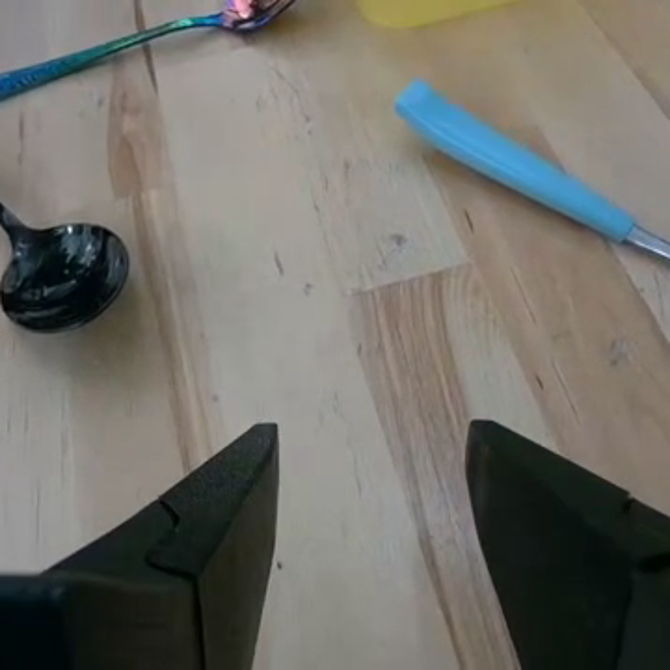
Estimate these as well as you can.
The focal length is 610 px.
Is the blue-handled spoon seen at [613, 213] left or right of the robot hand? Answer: Pretty sure it's right.
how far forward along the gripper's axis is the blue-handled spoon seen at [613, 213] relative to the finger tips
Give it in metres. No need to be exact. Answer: Close to 0.09m.
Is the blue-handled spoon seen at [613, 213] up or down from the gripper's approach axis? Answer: Shift up.
